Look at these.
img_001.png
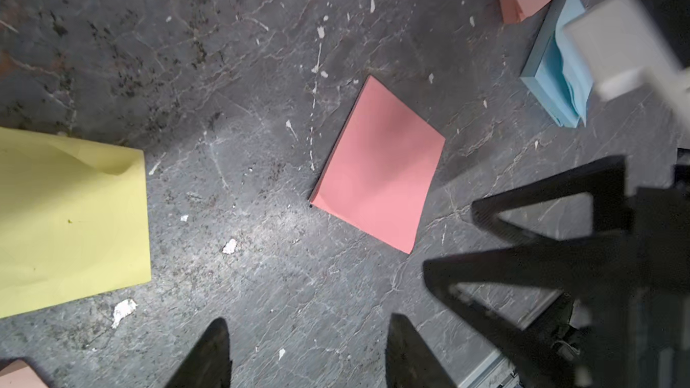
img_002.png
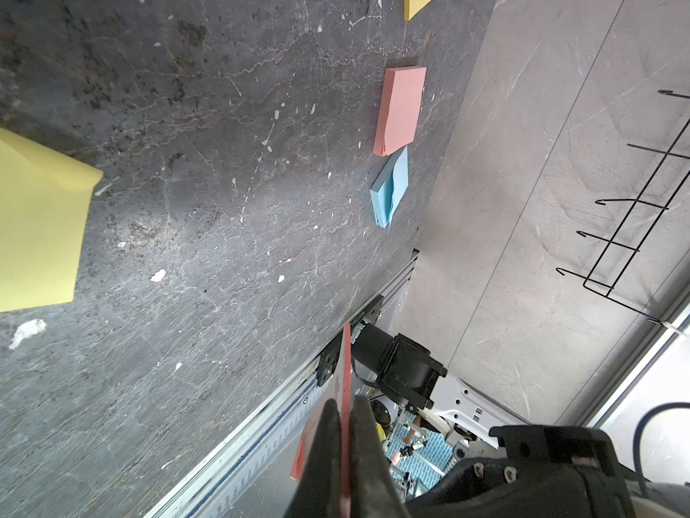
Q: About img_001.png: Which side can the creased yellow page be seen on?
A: Left.
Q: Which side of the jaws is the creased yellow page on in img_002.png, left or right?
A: Left.
